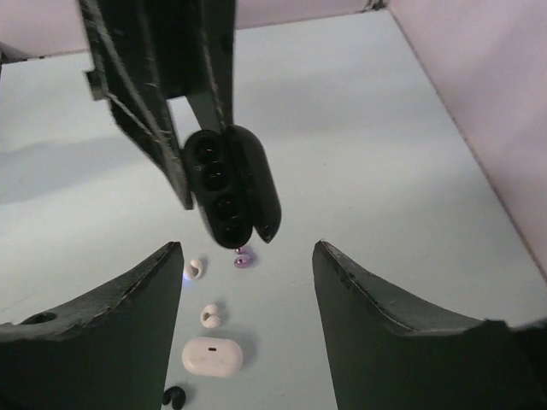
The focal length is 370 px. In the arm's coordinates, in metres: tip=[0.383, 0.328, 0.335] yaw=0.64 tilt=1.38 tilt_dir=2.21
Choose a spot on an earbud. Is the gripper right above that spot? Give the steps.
Earbud: at (209, 319)
Spot straight below the gripper: (237, 348)
Offset right in the picture ~ -0.033 m
Offset up in the picture ~ 0.032 m
Picture right, in the arm's axes = (cos(yaw), sin(yaw)) = (cos(0.64), sin(0.64)) = (0.802, 0.597)
Picture up, in the arm's axes = (-sin(yaw), cos(yaw)) = (-0.597, 0.802)
Move = offset right * picture right + offset up * picture up = -0.033 * (0.802, 0.597) + 0.032 * (-0.597, 0.802) = (-0.046, 0.006) m
Goal = tip + move = (0.383, 0.328) + (-0.046, 0.006) = (0.337, 0.334) m
Length of the move = sqrt((-0.046)**2 + 0.006**2) = 0.046 m
Lined up (within 0.02 m)? 0.046 >= 0.02, so no
